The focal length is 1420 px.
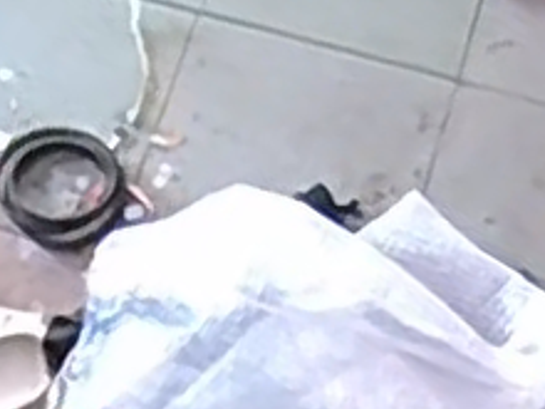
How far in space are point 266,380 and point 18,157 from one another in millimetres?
422

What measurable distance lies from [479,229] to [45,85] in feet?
1.659

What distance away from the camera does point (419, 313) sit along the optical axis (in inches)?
52.70

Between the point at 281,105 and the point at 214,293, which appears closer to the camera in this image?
the point at 214,293

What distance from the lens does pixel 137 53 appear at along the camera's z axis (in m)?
1.592

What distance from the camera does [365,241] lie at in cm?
137.1

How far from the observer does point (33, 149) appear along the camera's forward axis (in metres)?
1.547

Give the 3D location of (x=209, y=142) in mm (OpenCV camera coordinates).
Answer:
(-68, -68, 1558)

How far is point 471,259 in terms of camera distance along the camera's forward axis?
142.6 centimetres

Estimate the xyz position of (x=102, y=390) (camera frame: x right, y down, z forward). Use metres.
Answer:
(-0.154, 0.170, 1.309)

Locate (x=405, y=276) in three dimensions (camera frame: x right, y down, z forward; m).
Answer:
(0.126, 0.068, 1.343)

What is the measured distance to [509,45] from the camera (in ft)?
5.054

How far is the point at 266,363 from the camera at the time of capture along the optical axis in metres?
1.284

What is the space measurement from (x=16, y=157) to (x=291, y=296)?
1.267 feet

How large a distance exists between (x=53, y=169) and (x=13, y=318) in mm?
166

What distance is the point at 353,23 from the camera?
157.4 centimetres

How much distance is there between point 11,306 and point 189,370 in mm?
311

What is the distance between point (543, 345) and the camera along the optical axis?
138.1 centimetres

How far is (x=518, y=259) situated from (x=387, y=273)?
8.17 inches

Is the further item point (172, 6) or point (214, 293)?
point (172, 6)

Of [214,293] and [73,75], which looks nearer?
[214,293]
